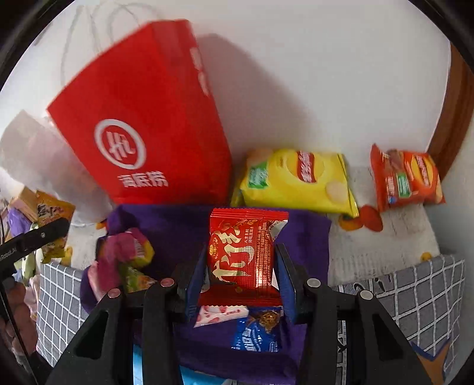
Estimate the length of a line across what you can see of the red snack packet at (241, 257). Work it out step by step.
Real size ~ 3.8 cm
Edges: (208, 254), (273, 260)
Size in pixels = sqrt((273 - 208)**2 + (260 - 254)**2) = 65 px
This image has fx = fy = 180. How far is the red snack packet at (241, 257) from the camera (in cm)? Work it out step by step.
Distance from the camera = focal length * real size / size in pixels = 180 * 3.8 / 65 = 10.5 cm
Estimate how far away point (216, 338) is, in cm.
16.2
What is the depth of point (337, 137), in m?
0.270
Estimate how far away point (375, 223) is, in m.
0.225
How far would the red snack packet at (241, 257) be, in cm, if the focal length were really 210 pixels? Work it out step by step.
Distance from the camera = focal length * real size / size in pixels = 210 * 3.8 / 65 = 12.3 cm
